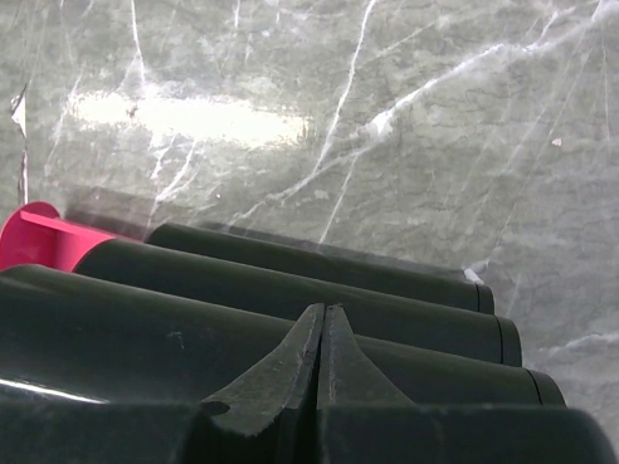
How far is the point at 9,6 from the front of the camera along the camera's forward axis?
1.065 ft

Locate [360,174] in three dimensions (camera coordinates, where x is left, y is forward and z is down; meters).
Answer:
(-0.031, 0.301, -0.035)

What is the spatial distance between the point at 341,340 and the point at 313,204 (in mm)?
202

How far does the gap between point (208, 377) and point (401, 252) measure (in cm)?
18.1

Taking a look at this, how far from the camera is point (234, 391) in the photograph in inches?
3.29

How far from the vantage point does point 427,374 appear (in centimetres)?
16.0

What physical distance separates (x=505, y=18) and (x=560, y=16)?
3.0cm

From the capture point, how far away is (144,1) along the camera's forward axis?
309 millimetres

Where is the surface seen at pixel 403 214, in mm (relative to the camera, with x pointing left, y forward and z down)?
(-57, 300, -11)

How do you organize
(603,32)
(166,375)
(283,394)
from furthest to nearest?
(603,32) → (166,375) → (283,394)

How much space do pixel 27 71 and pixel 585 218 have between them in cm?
35.8

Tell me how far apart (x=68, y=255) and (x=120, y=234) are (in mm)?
35

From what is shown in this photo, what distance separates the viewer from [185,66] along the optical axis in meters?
0.310

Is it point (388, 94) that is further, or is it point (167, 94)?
point (167, 94)

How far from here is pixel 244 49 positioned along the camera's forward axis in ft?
0.993

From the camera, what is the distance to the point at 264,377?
3.55 inches

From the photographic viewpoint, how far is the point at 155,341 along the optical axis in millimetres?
155

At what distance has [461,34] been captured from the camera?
0.918ft

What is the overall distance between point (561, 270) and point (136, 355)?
0.247 m

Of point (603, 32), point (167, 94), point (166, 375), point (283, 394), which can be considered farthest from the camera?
point (167, 94)

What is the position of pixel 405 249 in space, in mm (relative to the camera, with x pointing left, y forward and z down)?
(-60, 303, 11)

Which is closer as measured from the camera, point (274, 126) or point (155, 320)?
point (155, 320)

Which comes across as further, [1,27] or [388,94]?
[1,27]
